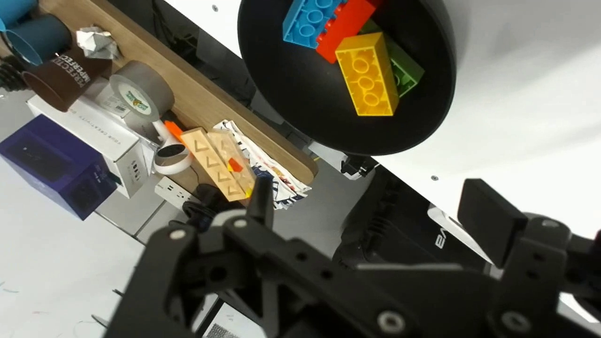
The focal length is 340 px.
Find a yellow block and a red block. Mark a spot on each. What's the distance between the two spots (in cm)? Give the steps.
Yellow block: pixel (364, 77), depth ≈ 27.1 cm
Red block: pixel (344, 28), depth ≈ 26.1 cm
Offset in the image plane ≈ 3.8 cm
Depth offset = 27.1 - 26.1 = 1.0 cm
Distance = √(offset in the image plane² + depth offset²) = √(3.8² + 1.0²) = 3.9 cm
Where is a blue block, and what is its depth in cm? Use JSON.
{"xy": [305, 23], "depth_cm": 26.4}
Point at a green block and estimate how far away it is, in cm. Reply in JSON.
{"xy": [407, 71], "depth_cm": 27.2}
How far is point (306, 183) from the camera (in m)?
0.72
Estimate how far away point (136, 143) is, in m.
0.76
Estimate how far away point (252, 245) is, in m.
0.10
